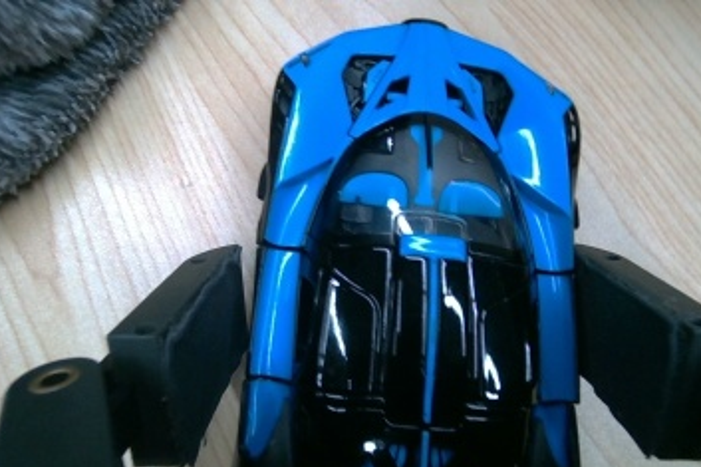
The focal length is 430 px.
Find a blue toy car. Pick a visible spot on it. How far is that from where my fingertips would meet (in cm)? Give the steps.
Where the fingertips would meet: pixel (396, 271), depth ~ 11.2 cm
Blue toy car: pixel (412, 372), depth ~ 7.2 cm
Ahead = object depth - fingertip depth = 7.2 - 11.2 = -4.0 cm
Right of the fingertips ~ -0.1 cm
Down from the fingertips ~ 1.4 cm
Straight-line distance = sqrt(ahead**2 + right**2 + down**2) = sqrt((-4.0)**2 + (-0.1)**2 + 1.4**2) = 4.2 cm
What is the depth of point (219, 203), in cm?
11.0
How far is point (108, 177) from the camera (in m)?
0.11
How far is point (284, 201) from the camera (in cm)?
7.8
